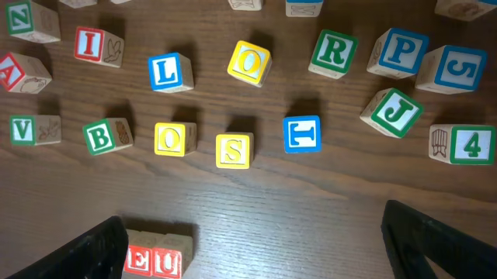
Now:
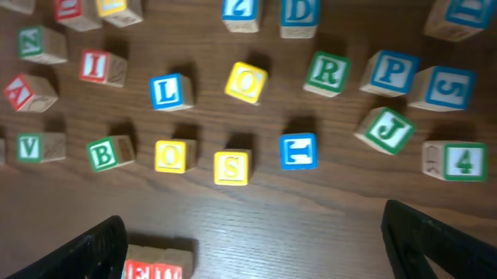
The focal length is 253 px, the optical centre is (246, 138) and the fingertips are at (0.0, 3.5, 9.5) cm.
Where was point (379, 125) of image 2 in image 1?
[386, 107]
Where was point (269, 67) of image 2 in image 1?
[272, 46]
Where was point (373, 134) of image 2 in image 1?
[380, 116]
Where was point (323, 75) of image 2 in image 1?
[330, 55]
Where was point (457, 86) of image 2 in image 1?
[468, 66]
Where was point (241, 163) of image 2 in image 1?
[243, 146]
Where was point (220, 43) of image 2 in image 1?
[221, 21]
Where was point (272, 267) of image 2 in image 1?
[274, 252]
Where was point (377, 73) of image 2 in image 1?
[386, 52]
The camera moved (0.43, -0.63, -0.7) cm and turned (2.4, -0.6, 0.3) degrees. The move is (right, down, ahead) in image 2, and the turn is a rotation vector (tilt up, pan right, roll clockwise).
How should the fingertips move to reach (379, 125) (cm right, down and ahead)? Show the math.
In image 1: (386, 107)
Lens distortion: small
Without the rotation = (386, 107) rotated by (-2.4, 0.6, -0.3) degrees = (389, 117)
Shift in x = 389 - 379 = 10 px
Pixels from centre = 389 - 246 = 143 px
Depth = (focal length * move right - pixels from centre * move ahead) / shift = (253 * 0.43 - 143 * (-0.7)) / 10 = (108.79 - (-100.1)) / 10 = 208.89 / 10 = 20.9 cm
Right of the camera = (x - centre x) * depth / focal length = (379 - 246) * 20.9 / 253 = 11.0 cm
Down from the camera = (y - centre y) * depth / focal length = (125 - 138) * 20.9 / 253 = -1.1 cm
Offset = (right, down, depth) - fingertips = (11.0, -1.1, 20.9) - (0.0, 3.5, 9.5) = (11.0, -4.6, 11.4) cm
Between the fingers? no
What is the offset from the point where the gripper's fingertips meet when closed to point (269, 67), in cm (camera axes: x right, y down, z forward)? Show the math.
In image 1: (272, 46)
Lens distortion: small
Without the rotation = (272, 46) rotated by (-2.4, 0.6, -0.3) degrees = (274, 58)
Shift in y = 58 - 67 = -9 px, too small to triangulate
Depth by eye ≈ 24.8 cm
Right of the camera = (x - centre x) * depth / focal length = (269 - 246) * 24.8 / 253 = 2.3 cm
Down from the camera = (y - centre y) * depth / focal length = (67 - 138) * 24.8 / 253 = -7.0 cm
Offset = (right, down, depth) - fingertips = (2.3, -7.0, 24.8) - (0.0, 3.5, 9.5) = (2.3, -10.5, 15.3) cm
Between the fingers? no
